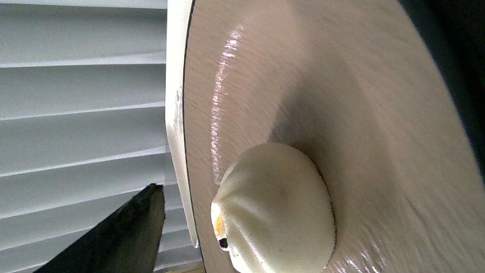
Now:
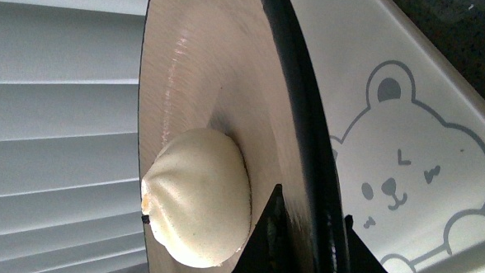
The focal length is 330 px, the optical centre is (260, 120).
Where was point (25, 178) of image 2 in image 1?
[25, 157]
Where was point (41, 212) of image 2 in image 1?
[42, 193]
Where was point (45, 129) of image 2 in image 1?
[37, 106]
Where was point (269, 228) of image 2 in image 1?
on the gripper
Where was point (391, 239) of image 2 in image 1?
hidden
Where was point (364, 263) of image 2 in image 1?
on the gripper
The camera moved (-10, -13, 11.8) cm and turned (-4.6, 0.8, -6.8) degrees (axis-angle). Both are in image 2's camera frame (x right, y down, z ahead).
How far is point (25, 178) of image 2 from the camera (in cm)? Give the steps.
In image 1: (25, 157)
Lens distortion: small
Without the rotation = (25, 157) rotated by (4.6, -0.8, 6.8) degrees = (17, 102)
Disparity in y = 102 - 178 = -76 px
Pixels from centre = 102 - 120 = -18 px
Depth = (focal length × move down - pixels from centre × move ahead) / disparity = (330 × (-13) - (-18) × 11.8) / (-76) = (-4290 - (-212.4)) / (-76) = -4077.6 / (-76) = 53.7 cm
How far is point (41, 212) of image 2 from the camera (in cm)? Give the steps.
In image 1: (42, 193)
Lens distortion: small
Without the rotation = (42, 193) rotated by (4.6, -0.8, 6.8) degrees = (32, 140)
Disparity in y = 140 - 212 = -72 px
Pixels from centre = 140 - 120 = 20 px
Depth = (focal length × move down - pixels from centre × move ahead) / disparity = (330 × (-13) - 20 × 11.8) / (-72) = (-4290 - 236) / (-72) = -4526 / (-72) = 62.9 cm
